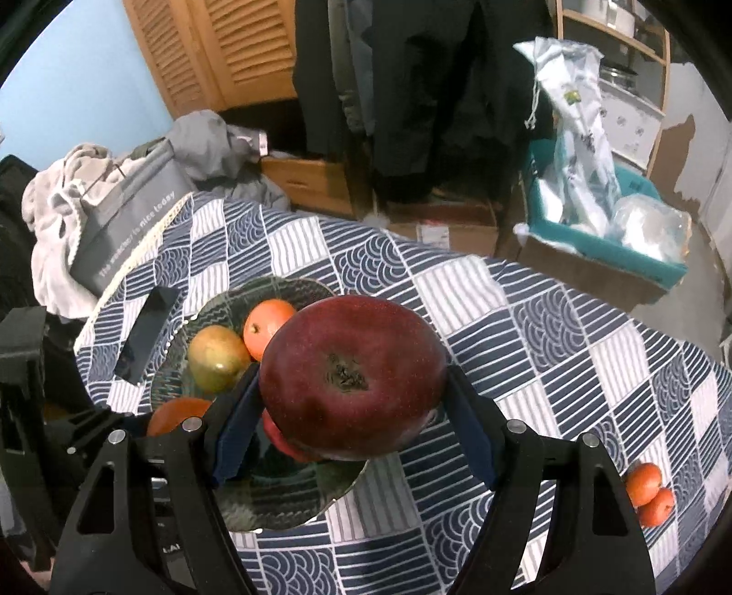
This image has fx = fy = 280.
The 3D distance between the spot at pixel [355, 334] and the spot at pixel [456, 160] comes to 56.7 centimeters.
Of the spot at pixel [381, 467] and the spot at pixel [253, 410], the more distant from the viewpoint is the spot at pixel [381, 467].
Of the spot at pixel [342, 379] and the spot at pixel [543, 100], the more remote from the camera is the spot at pixel [543, 100].
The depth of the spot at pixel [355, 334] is 9.6 centimeters.
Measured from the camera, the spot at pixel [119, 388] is 27.9 centimeters away.
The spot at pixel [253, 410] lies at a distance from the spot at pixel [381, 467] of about 14.3 centimeters.
